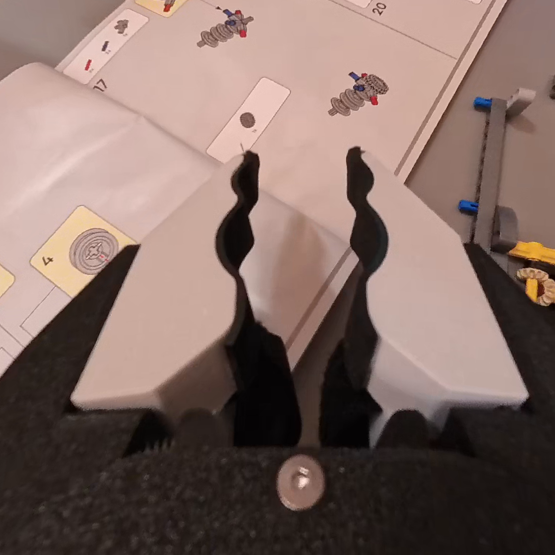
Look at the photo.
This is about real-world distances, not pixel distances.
Question: How long would a straight line from the point at column 351, row 188 to the point at column 306, row 426 be?
Answer: 10.0 cm

Question: What distance is there between the point at column 360, row 86 and the point at column 246, row 440?
Answer: 17.7 cm

Question: The point at column 172, row 272 from the point at column 344, row 180, distance?
Answer: 12.5 cm

Question: What's the distance to the point at column 306, row 426 from the camera position?
Answer: 17.5 cm

Question: Does the point at column 494, row 161 lie farther from the camera than the point at column 172, row 272? Reply YES or NO.
Answer: YES

Question: how far away is the point at column 360, row 86 from the camera in this shot
Answer: 20.1 cm

